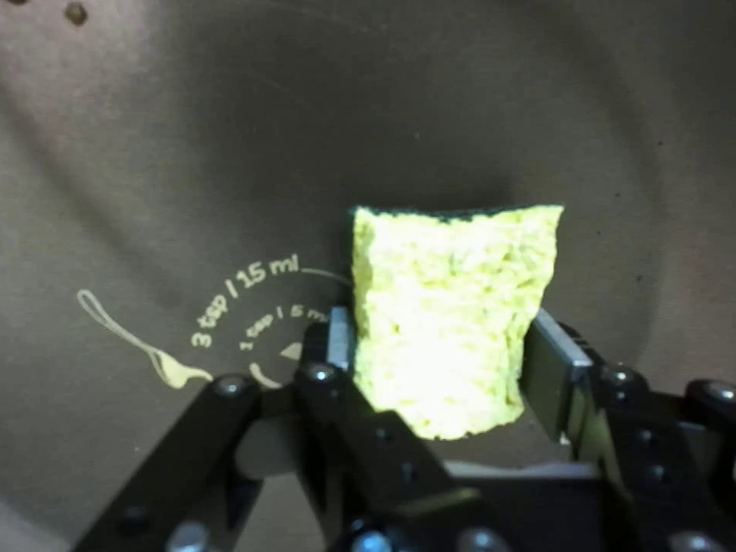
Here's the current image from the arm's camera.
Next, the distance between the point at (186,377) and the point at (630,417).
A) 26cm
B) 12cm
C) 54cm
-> B
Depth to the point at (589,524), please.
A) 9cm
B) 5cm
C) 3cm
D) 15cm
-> A
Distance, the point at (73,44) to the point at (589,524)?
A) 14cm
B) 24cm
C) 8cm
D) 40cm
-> A
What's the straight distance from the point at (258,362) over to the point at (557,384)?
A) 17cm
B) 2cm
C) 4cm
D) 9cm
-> D
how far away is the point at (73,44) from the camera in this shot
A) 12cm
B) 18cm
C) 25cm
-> A
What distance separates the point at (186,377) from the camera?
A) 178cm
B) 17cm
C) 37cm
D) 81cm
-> B
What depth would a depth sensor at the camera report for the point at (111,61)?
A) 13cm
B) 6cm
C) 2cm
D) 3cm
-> A
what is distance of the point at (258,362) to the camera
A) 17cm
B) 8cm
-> A
